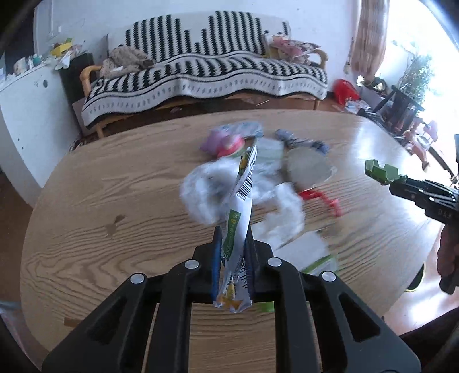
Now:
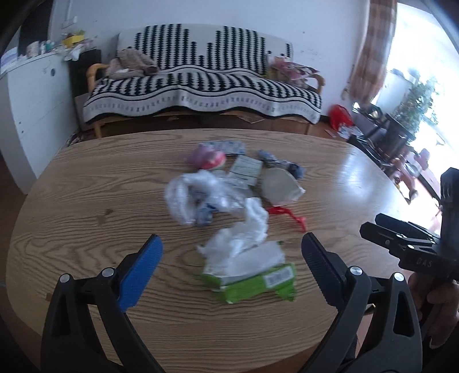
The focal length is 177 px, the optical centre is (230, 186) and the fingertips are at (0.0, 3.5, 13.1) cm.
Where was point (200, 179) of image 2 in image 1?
[222, 168]
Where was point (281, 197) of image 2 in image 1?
[314, 179]
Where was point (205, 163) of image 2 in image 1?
[222, 149]
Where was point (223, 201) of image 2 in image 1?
[254, 192]
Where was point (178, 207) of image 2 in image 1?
[198, 204]
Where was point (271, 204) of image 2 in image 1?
[300, 188]
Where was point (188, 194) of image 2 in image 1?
[209, 188]
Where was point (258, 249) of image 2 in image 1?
[296, 243]
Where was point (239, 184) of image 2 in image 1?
[266, 169]
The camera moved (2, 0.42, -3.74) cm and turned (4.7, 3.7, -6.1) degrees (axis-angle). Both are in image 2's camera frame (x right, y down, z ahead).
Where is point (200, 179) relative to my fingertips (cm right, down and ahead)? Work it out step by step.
Match in image 1: (222, 168)
Lens distortion: small
Corrected for the turn = (222, 168) rotated by (-4.7, -3.7, 6.1) degrees = (212, 181)
Shift in x = 212 − 200 = 12 px
Pixels from centre = 212 − 230 = -18 px
Depth = (focal length × move right − pixels from centre × move ahead) ÷ shift = (177 × 2 − (-18) × (-3.74)) ÷ 12 = (354 − 67.32) ÷ 12 = 286.68 ÷ 12 = 23.9 cm
Right of the camera = (x − centre x) × depth ÷ focal length = (200 − 230) × 23.9 ÷ 177 = -4.1 cm
Down from the camera = (y − centre y) × depth ÷ focal length = (179 − 186) × 23.9 ÷ 177 = -0.9 cm
From the fingertips = (right, down, depth) − fingertips = (-4.1, -0.9, 23.9) − (0.0, 3.5, 13.1) = (-4.1, -4.4, 10.8) cm
Is that point where the fingertips would close? no
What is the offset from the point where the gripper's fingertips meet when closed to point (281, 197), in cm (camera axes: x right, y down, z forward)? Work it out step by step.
Match in image 1: (314, 179)
Lens distortion: too large to triangulate
Depth ≈ 28.7 cm
Right of the camera ≈ 8.6 cm
Down from the camera ≈ 1.9 cm
From the fingertips = (right, down, depth) − fingertips = (8.6, 1.9, 28.7) − (0.0, 3.5, 13.1) = (8.6, -1.6, 15.6) cm
Is that point where the fingertips would close? no
